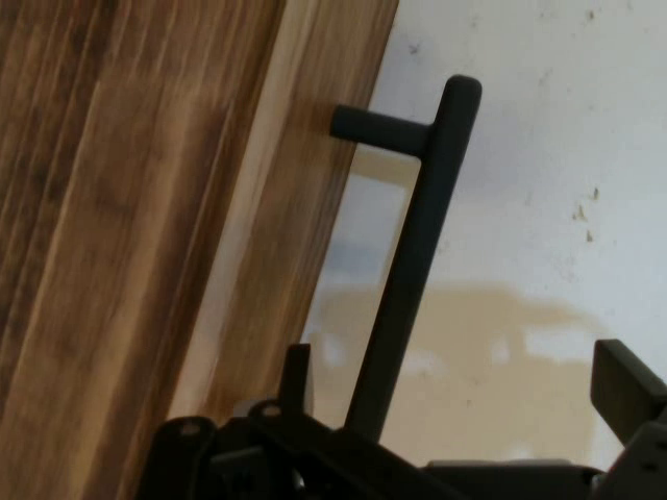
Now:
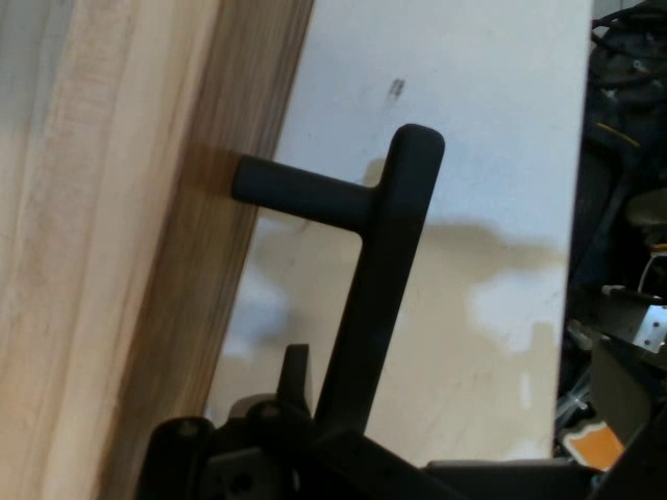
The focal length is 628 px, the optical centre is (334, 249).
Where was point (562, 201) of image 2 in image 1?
out of view
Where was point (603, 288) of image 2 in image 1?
out of view
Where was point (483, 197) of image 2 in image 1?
out of view
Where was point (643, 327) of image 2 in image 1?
out of view
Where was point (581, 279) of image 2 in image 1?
out of view
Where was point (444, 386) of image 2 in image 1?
out of view
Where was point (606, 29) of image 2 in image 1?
out of view
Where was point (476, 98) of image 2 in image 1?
out of view
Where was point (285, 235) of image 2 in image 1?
out of view
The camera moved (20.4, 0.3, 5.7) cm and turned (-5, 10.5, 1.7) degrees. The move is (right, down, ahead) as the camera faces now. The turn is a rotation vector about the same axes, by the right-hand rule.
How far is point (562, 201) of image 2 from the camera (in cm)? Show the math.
Match in image 1: out of view, so can't triangulate
Estimated depth ≈ 24.2 cm
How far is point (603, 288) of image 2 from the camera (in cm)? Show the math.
Match in image 1: out of view, so can't triangulate
Estimated depth ≈ 59.0 cm
